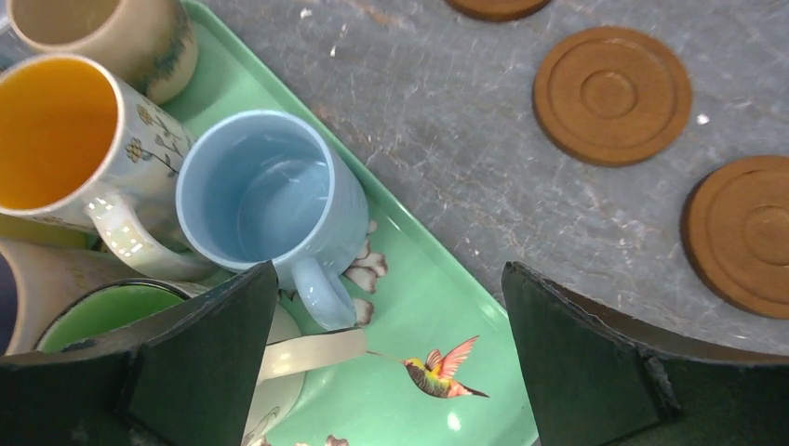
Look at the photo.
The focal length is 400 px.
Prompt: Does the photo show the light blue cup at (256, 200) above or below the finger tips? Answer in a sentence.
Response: The light blue cup at (256, 200) appears above the finger tips in the photo.

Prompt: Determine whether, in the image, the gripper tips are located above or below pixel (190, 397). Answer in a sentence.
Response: In the image, the gripper tips are above pixel (190, 397).

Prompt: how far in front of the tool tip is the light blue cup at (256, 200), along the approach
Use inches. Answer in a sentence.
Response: For the fingertips to be even with the light blue cup at (256, 200), the arm must advance 4.7 in.

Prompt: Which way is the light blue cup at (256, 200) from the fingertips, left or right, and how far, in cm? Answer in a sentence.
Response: The horizontal offset in the image from the tool tip to the light blue cup at (256, 200) is 9.9 cm to the left.

